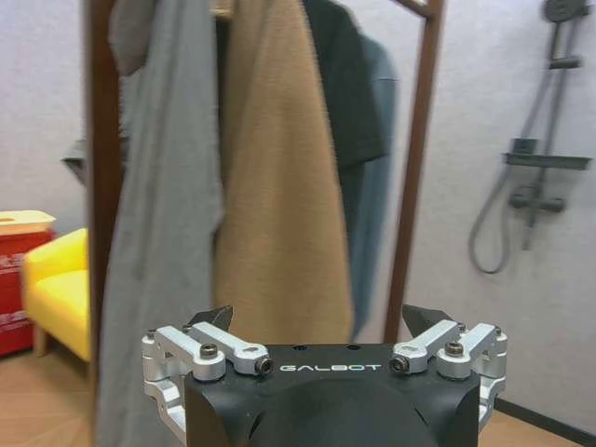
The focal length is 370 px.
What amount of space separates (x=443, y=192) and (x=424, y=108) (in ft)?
2.697

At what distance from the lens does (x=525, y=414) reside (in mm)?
1577

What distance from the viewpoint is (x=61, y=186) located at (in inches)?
77.31

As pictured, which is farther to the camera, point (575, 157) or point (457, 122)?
point (457, 122)

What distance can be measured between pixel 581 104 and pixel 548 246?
0.558 m

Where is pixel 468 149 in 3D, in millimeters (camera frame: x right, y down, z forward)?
(738, -347, 1610)

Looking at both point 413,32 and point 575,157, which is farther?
point 413,32

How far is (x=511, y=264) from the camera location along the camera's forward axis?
5.170ft

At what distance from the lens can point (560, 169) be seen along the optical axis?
4.771ft

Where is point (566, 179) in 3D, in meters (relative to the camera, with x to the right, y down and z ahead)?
(1.051, -0.195, 1.447)

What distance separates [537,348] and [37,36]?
2.758 meters

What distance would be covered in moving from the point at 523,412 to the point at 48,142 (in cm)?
262.1

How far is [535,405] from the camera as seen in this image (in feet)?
5.187

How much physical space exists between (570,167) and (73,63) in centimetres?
230.9

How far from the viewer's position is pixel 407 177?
1.052 m

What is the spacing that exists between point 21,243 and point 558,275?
87.75 inches

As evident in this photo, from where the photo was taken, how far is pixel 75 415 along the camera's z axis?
1283 mm

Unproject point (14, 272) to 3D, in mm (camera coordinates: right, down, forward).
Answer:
(-1187, 181, 1514)

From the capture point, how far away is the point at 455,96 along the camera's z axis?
5.284 feet

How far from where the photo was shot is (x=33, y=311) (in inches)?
58.13
